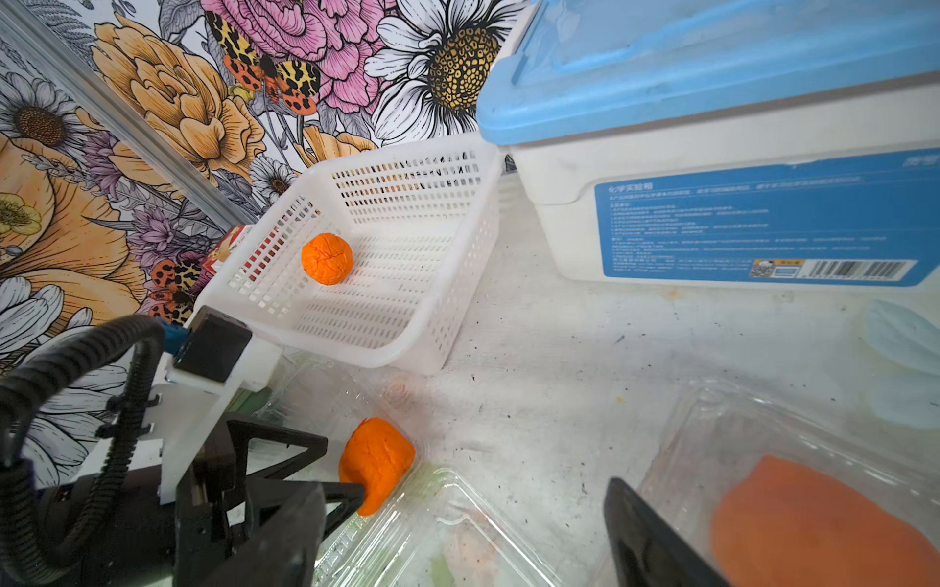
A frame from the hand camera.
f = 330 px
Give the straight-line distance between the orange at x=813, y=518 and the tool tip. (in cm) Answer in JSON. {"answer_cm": 16}
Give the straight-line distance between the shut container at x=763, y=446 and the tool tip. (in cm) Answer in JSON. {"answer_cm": 23}
